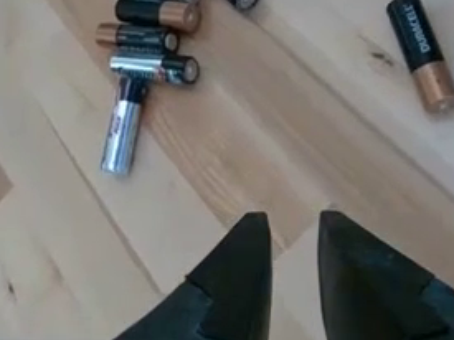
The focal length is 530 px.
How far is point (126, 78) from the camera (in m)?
0.277
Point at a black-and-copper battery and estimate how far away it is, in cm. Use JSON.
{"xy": [438, 91], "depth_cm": 20.1}
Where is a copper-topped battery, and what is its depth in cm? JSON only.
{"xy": [149, 12], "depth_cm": 27.7}
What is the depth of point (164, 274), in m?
0.252
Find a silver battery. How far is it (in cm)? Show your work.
Pixel: (122, 132)
Opposite edges: (114, 173), (133, 79)
Size in pixels = √((133 - 114)² + (173 - 79)²) = 96 px
True size ≈ 4.9 cm
Distance = focal length · true size / size in pixels = 530 · 4.9 / 96 = 27.1 cm
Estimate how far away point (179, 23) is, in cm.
26.9
